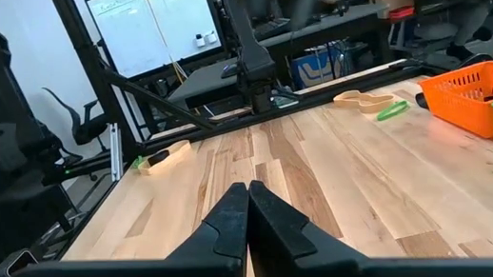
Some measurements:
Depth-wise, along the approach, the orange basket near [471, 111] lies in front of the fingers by 0.30m.
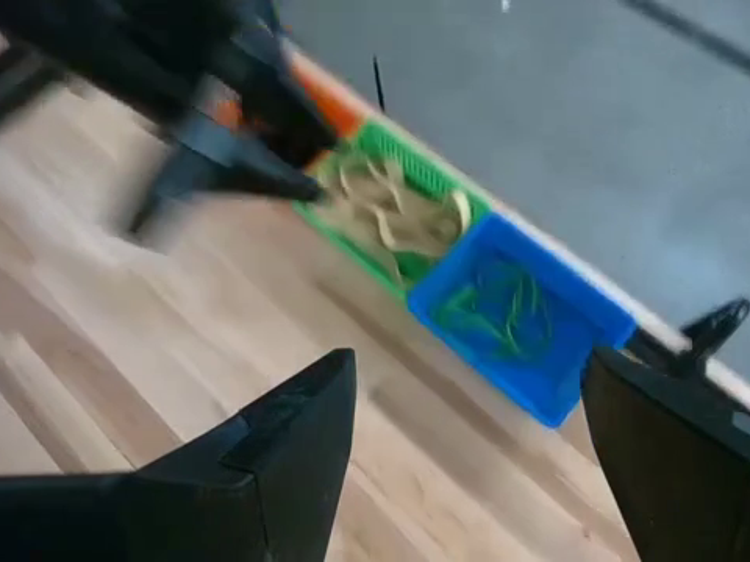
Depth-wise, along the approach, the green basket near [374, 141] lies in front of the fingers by 0.41m.
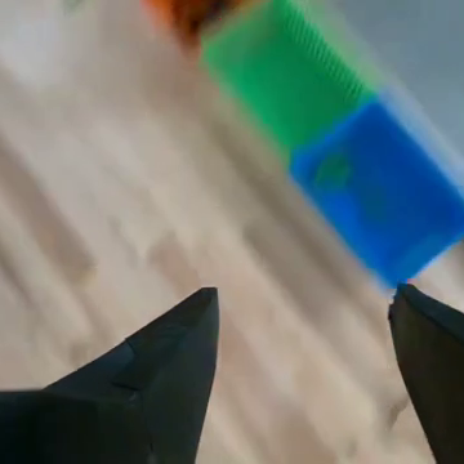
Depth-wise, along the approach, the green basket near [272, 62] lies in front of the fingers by 0.40m.
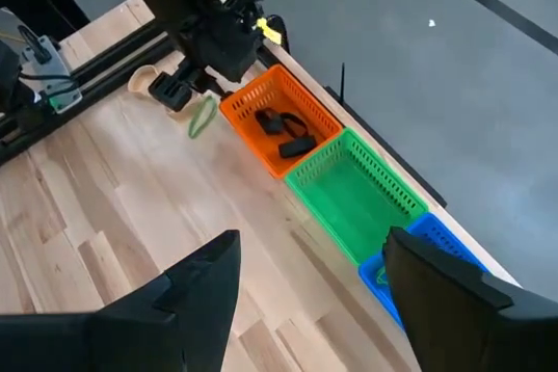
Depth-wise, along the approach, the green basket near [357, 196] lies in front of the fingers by 0.34m.
